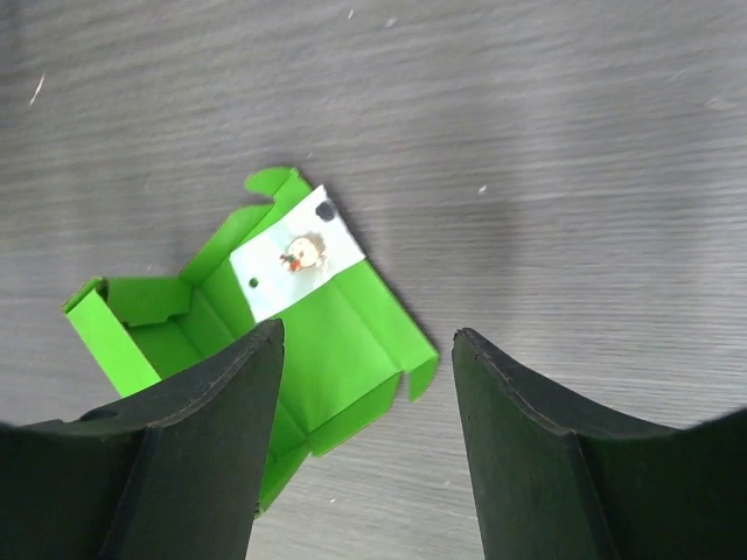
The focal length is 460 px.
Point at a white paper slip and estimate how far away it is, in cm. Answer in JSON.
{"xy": [305, 250], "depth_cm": 24.5}
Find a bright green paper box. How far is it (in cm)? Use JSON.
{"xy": [146, 329], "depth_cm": 23.8}
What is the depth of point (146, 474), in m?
0.061
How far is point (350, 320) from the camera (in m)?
0.250
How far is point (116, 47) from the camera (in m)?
0.278
